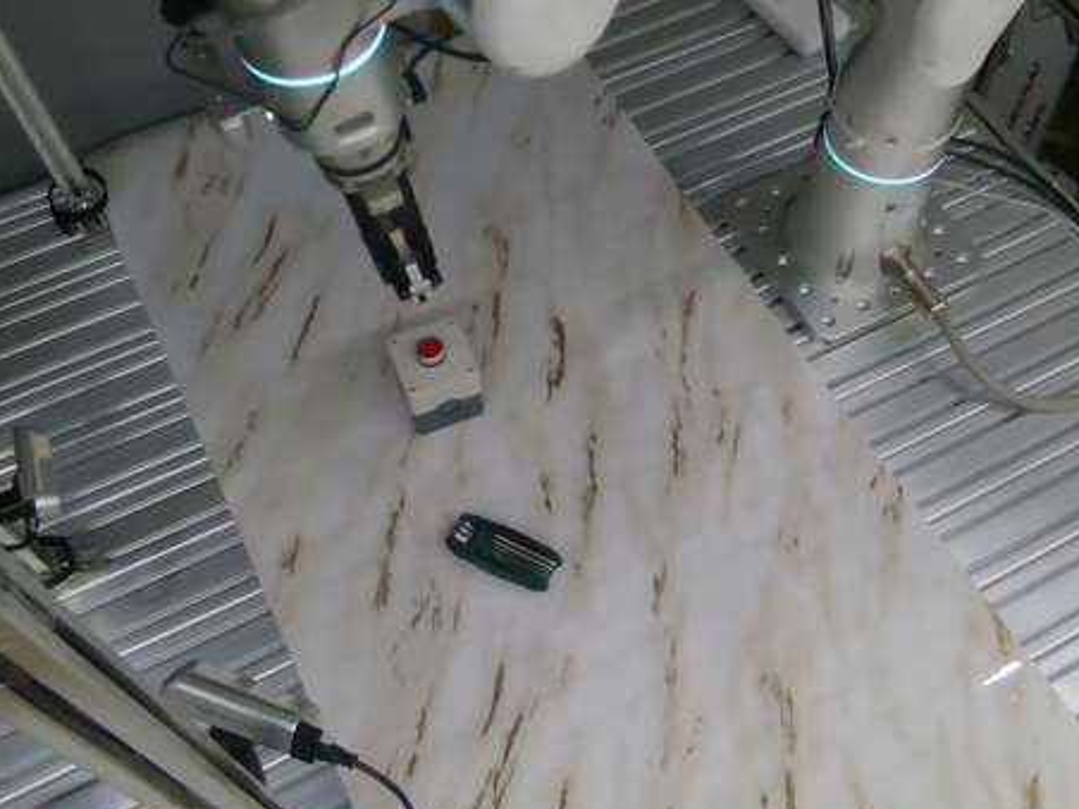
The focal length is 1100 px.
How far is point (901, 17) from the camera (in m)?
0.929
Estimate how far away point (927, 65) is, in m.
0.956
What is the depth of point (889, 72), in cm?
98.4
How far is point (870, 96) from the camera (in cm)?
101.6
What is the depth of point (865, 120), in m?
1.039
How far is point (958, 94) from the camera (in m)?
1.010
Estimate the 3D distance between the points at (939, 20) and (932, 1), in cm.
1.8
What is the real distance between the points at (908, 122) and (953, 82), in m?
0.054
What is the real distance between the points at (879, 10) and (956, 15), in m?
0.078
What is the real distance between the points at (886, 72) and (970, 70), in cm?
7.5
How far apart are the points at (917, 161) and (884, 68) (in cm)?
11.8
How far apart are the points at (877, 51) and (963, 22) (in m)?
0.091
